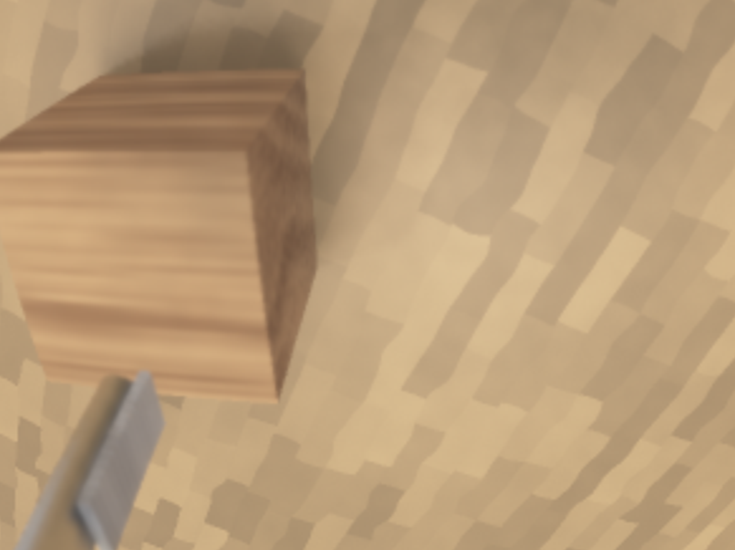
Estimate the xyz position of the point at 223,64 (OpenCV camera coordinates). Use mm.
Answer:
(-32, -46, 142)

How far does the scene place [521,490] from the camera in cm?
20.3

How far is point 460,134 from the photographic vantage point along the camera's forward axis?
145mm

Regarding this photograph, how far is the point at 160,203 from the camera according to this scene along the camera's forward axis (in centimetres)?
10.5

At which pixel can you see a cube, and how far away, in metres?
[162,230], 0.107 metres

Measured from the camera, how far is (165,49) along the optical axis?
5.55 inches

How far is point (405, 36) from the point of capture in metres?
0.135

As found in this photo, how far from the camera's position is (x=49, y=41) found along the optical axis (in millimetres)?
142

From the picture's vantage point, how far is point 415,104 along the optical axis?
14.3 centimetres

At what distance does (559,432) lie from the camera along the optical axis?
0.621ft
